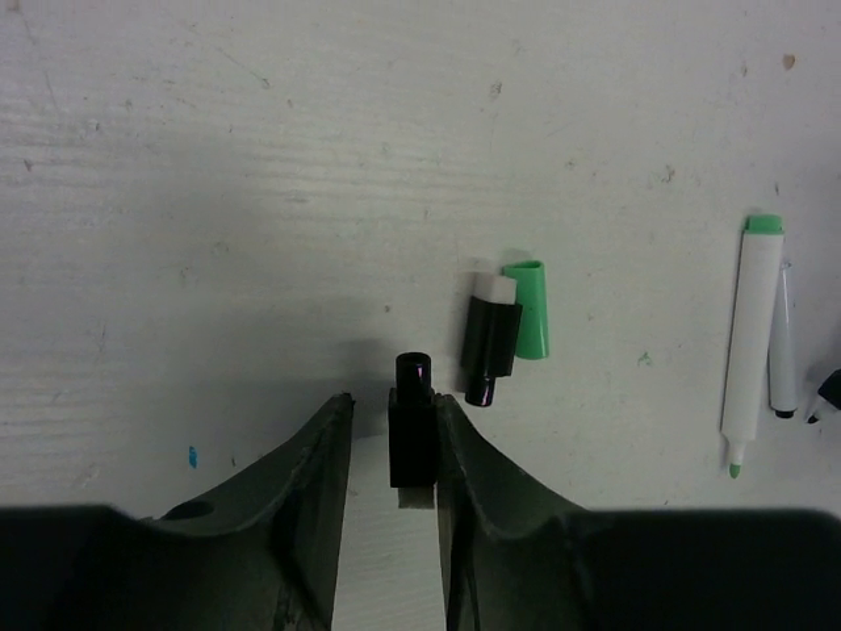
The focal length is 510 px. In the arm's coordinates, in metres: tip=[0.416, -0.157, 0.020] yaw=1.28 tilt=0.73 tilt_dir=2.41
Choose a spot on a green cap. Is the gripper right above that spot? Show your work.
Green cap: pixel (530, 272)
Going straight down, the gripper lands at: (390, 394)
Error right in the picture ≈ 0.041 m
Error up in the picture ≈ 0.036 m
Picture right, in the arm's axes = (cos(yaw), sin(yaw)) = (cos(1.28), sin(1.28)) = (0.287, 0.958)
Picture up, in the arm's axes = (-sin(yaw), cos(yaw)) = (-0.958, 0.287)
Move = error right × picture right + error up × picture up = 0.041 × (0.287, 0.958) + 0.036 × (-0.958, 0.287) = (-0.023, 0.050) m
Goal = tip + move = (0.416, -0.157) + (-0.023, 0.050) = (0.393, -0.107) m
Length of the move = √((-0.023)² + 0.050²) = 0.055 m
Lined up (within 0.02 m)? 0.055 ≥ 0.02, so no
